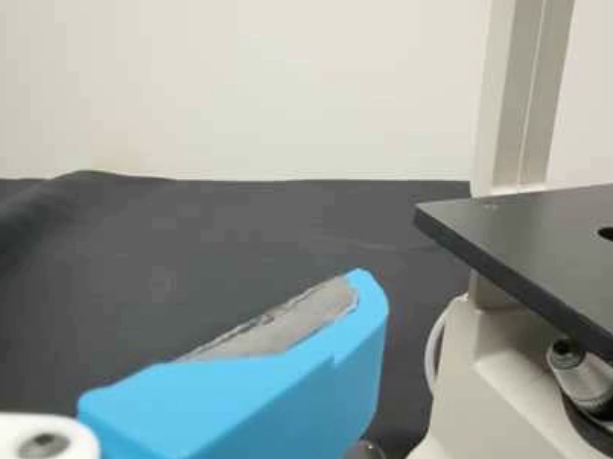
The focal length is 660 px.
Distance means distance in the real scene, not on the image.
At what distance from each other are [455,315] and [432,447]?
0.10m

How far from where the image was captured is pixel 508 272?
292 mm

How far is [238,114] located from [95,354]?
500mm

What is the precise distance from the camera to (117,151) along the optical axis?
1.00 m

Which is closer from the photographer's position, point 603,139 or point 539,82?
point 539,82

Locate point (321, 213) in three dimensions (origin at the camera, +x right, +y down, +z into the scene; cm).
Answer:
(2.1, -2.2, 92.2)

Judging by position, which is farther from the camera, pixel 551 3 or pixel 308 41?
pixel 308 41

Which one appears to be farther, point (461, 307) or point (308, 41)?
point (308, 41)

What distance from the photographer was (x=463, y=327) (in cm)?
39.8

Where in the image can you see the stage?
(590, 253)

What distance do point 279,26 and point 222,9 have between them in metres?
0.08

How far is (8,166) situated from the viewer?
1.01 meters

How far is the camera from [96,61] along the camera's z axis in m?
0.95

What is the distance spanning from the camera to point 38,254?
76.8 cm

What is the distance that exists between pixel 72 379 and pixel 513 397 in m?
0.36

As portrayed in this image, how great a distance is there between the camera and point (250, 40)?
3.099ft

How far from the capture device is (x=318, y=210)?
0.93 meters

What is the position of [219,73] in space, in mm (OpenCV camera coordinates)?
(-128, -230, 962)
